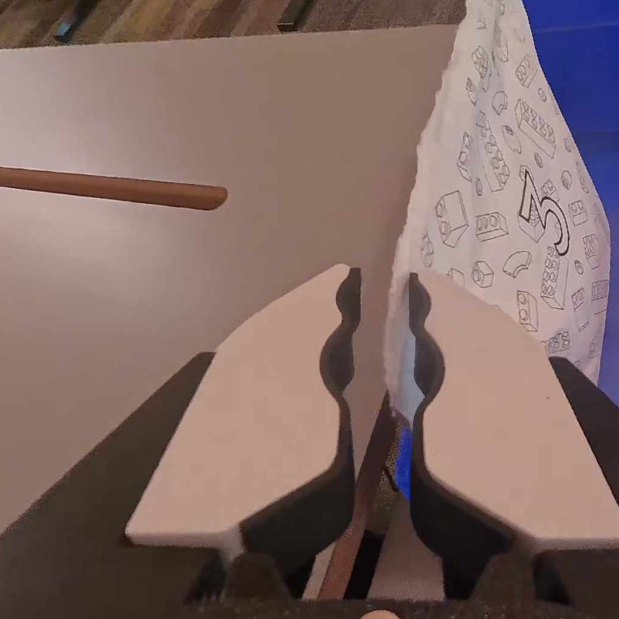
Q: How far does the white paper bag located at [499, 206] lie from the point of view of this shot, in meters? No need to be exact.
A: Around 0.17 meters
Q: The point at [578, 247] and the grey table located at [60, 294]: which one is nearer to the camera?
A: The point at [578, 247]
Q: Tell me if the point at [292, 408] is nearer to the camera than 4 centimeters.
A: No
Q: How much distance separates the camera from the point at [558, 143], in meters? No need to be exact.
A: Around 0.19 meters
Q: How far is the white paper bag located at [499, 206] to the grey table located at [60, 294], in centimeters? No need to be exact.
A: Around 31 centimeters
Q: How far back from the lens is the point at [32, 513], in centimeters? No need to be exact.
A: Around 7 centimeters
